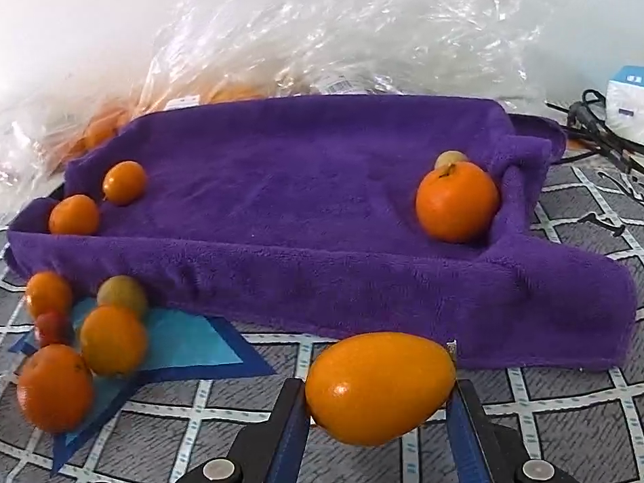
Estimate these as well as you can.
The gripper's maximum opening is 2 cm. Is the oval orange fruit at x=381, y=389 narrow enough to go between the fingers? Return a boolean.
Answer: False
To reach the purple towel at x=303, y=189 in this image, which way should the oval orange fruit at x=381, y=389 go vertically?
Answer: Up
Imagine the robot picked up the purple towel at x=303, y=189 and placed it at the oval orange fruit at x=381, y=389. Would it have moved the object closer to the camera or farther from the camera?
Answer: Closer
